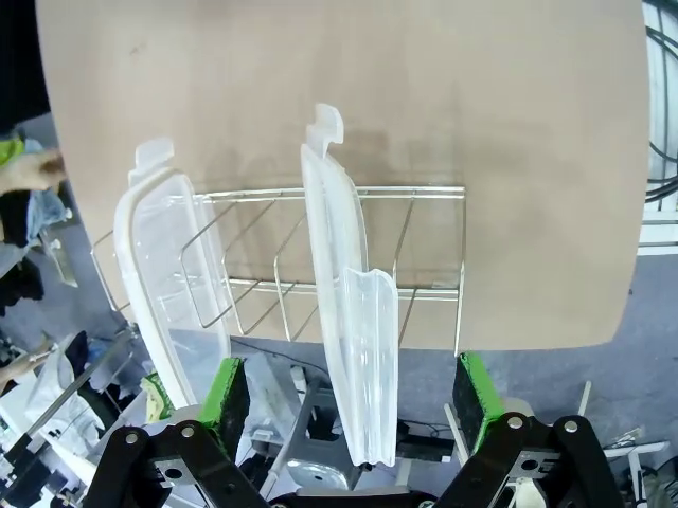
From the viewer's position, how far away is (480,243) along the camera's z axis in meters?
0.290

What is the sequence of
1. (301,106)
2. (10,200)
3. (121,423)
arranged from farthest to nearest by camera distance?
(121,423) → (10,200) → (301,106)

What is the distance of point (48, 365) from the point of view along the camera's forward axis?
6.157 ft

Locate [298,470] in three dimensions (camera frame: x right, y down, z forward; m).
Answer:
(-0.172, 0.894, 1.420)

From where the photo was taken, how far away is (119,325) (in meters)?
2.019

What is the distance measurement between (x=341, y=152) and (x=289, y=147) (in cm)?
4.3

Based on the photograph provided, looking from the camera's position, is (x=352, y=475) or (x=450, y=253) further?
(x=352, y=475)

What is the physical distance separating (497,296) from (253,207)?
0.226 metres

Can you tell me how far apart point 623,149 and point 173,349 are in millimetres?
336

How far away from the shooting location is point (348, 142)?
0.926 ft

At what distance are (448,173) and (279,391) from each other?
1.823 m

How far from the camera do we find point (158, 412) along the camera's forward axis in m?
1.593

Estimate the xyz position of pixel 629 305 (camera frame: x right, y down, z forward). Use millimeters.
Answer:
(1054, 180, 1104)

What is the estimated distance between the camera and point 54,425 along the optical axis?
1.412 metres

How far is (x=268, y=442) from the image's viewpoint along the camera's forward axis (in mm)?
1994

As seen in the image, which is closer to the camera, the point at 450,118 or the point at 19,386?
the point at 450,118

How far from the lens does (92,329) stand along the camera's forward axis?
2.170 m

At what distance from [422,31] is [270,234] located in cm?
21.3

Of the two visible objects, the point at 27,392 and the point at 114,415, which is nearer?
the point at 114,415

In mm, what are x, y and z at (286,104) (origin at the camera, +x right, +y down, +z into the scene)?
(-41, -118, 281)

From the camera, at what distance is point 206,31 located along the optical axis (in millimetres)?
266

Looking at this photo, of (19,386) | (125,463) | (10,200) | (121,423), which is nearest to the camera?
(125,463)

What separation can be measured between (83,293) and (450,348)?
7.855 ft
